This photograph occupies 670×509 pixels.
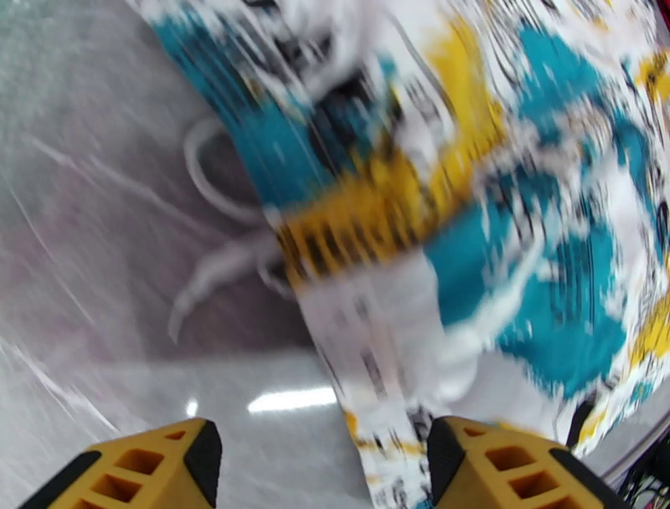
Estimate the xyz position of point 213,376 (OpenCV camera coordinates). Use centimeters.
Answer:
(-4.5, 4.5, 12.9)

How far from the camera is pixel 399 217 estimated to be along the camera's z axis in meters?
0.104

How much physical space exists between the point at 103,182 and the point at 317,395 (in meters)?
0.121

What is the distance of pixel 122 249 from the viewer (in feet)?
0.384

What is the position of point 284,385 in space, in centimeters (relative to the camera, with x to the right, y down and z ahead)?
(-1.7, 4.9, 13.4)

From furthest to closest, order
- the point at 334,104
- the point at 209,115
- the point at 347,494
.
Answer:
1. the point at 347,494
2. the point at 209,115
3. the point at 334,104

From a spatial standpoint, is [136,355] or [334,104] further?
[136,355]

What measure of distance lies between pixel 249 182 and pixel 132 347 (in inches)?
3.15

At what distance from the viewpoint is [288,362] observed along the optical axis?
13.3 cm

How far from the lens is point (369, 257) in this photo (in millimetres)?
107

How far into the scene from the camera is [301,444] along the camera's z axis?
0.139m

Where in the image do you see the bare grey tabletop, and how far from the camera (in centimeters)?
[100, 208], 11.3 centimeters

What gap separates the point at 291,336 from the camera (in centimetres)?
13.2

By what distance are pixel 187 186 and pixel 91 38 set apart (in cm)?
9.1

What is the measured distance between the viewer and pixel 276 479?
140mm

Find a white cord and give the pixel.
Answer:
(217, 259)

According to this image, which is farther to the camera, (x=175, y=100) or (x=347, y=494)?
(x=347, y=494)

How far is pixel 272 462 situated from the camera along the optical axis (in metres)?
0.138
